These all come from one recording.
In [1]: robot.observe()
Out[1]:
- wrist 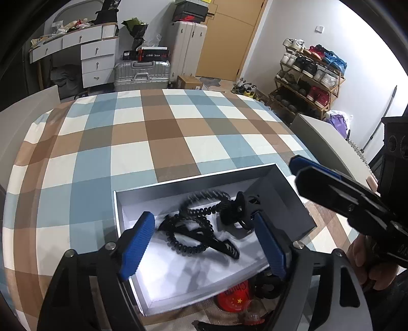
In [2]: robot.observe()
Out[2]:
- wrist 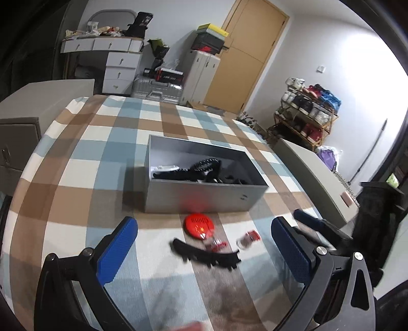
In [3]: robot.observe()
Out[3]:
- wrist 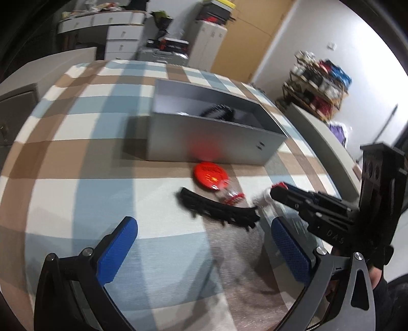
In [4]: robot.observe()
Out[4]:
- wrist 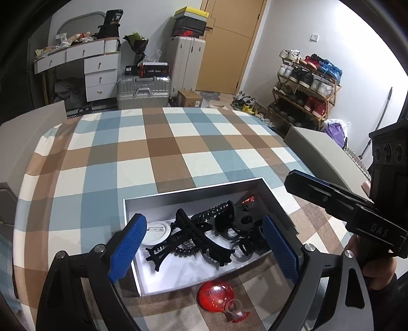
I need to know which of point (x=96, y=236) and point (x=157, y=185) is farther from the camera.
point (x=157, y=185)
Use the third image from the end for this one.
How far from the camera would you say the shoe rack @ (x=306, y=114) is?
approximately 123 cm
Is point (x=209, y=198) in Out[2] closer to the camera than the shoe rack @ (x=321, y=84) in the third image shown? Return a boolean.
true
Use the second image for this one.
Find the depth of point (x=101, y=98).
approximately 39 cm
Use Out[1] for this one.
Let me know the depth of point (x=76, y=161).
approximately 18 cm
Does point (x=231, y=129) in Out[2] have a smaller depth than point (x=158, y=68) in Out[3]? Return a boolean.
false
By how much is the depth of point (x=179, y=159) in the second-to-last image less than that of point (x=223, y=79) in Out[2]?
179 cm
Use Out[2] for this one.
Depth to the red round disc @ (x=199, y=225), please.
approximately 21 cm
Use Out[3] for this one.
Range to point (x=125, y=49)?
approximately 102 cm
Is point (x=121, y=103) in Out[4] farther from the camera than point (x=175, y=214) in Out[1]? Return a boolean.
true
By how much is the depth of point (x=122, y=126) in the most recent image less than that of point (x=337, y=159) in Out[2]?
71 cm
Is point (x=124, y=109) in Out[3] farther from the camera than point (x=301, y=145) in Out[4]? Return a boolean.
false
